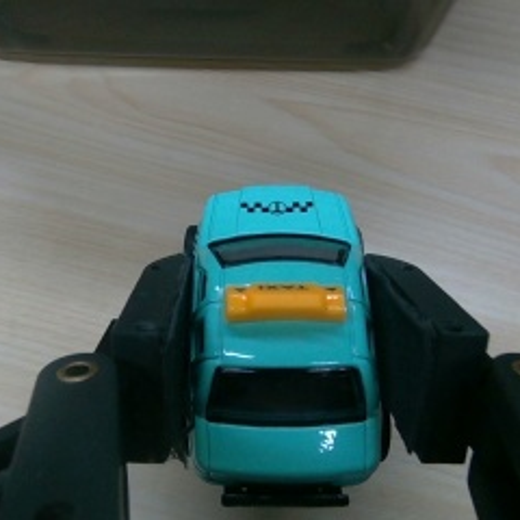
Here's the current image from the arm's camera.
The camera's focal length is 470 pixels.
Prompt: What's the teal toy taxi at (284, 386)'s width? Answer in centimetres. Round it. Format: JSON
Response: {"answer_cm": 3}

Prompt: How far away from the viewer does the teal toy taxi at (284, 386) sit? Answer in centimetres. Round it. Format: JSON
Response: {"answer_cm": 8}

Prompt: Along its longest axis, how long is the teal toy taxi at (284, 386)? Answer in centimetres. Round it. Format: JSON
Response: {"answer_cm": 6}

